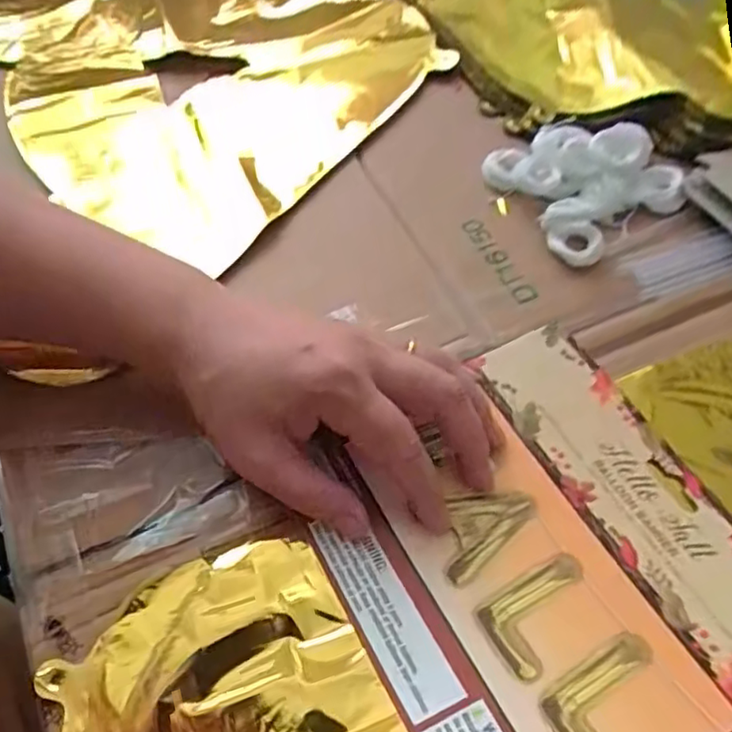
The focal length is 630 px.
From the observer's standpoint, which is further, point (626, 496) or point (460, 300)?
point (460, 300)

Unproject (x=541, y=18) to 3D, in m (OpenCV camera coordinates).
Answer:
(0.128, -0.256, 0.523)

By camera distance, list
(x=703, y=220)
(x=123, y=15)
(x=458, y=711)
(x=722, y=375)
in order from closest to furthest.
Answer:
1. (x=458, y=711)
2. (x=722, y=375)
3. (x=703, y=220)
4. (x=123, y=15)

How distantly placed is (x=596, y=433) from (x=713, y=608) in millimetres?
86

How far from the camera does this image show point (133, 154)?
40.3 centimetres

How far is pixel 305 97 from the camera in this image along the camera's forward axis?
449mm

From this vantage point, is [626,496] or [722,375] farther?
[722,375]

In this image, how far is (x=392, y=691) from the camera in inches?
9.14

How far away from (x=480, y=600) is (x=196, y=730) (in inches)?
4.89

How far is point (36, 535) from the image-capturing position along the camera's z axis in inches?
10.47

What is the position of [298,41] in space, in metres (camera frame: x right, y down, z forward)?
(-0.052, -0.234, 0.487)

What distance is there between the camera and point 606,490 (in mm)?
287

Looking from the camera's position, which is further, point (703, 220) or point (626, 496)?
point (703, 220)

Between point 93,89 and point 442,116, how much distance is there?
240 mm

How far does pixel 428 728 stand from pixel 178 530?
0.133m

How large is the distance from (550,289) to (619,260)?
1.86 inches

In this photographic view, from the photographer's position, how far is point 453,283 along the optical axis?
369mm

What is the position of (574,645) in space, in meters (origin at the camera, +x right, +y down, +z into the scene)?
(0.081, 0.110, 0.246)

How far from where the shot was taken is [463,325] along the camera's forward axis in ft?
1.130

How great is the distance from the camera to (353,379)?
0.801ft

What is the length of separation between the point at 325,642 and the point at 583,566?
0.112 metres

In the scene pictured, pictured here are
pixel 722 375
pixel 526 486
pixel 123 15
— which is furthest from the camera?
pixel 123 15

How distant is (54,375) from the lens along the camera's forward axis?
309 mm
